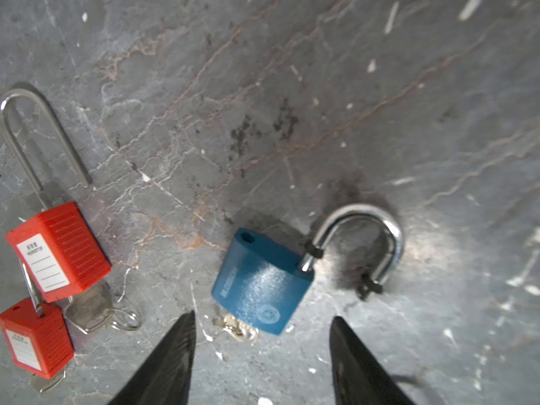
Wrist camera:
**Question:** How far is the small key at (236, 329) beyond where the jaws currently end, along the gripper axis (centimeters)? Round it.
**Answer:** Looks like 3cm.

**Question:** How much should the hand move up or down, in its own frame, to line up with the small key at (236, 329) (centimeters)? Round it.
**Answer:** Move 4cm down.

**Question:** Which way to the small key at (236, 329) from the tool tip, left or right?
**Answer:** The small key at (236, 329)? left.

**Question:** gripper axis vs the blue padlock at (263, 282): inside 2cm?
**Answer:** Yes.

